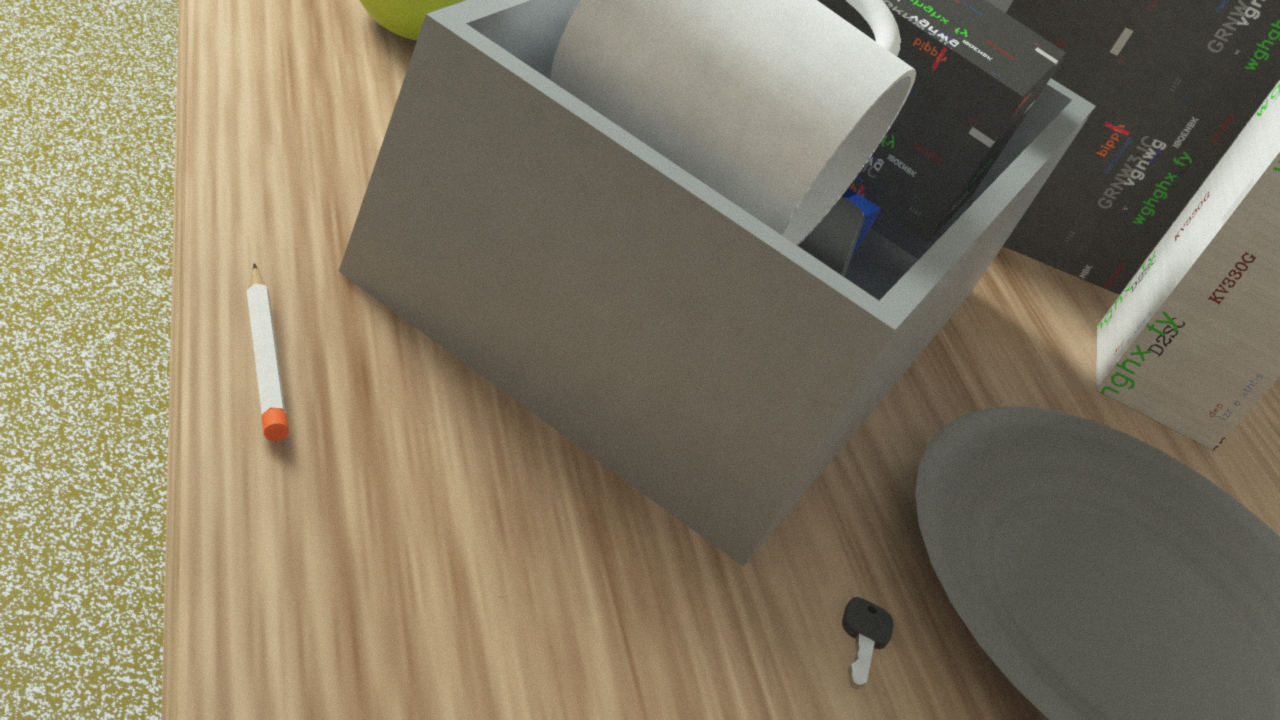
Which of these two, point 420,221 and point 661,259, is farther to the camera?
point 420,221

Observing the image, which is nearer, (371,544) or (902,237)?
(371,544)

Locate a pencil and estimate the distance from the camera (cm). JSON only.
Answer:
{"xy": [266, 359], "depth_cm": 52.7}

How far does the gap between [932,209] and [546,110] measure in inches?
9.69

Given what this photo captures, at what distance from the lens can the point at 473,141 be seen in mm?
538

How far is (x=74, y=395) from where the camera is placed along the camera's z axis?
1.344 meters

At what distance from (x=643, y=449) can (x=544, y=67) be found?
174mm

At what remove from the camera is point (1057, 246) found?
846 mm

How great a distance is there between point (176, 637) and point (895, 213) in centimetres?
40.2

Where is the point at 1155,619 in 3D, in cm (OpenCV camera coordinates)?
(21.8, 11.0, 62.6)

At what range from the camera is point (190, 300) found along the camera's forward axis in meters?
0.548

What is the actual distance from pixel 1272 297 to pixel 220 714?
20.94 inches

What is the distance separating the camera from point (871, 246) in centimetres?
78.2

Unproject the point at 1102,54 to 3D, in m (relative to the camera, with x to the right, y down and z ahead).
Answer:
(0.243, -0.161, 0.777)

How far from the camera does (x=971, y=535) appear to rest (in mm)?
609

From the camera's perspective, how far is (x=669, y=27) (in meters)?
0.539

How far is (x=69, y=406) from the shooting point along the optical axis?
133.1cm

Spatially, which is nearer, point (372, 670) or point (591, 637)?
point (372, 670)
